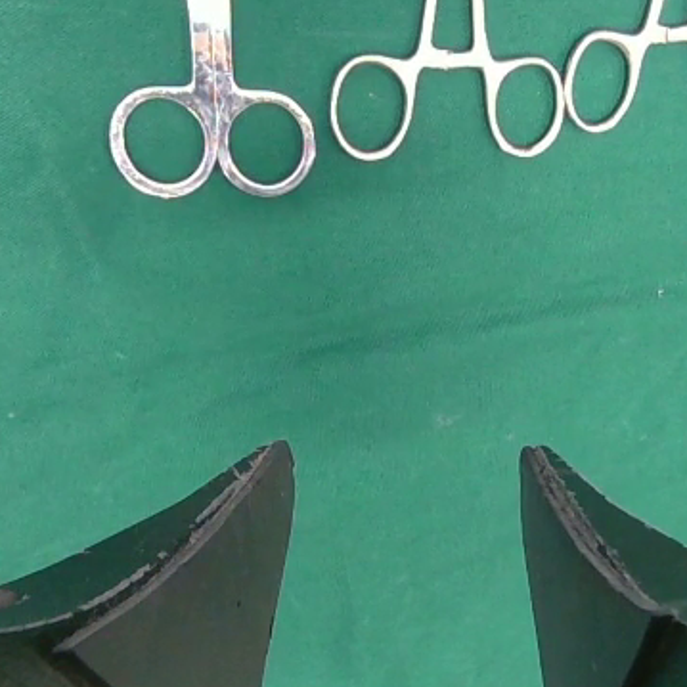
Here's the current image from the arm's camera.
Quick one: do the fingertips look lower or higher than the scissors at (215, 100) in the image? lower
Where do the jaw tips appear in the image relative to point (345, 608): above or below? above
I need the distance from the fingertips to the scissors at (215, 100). 11cm
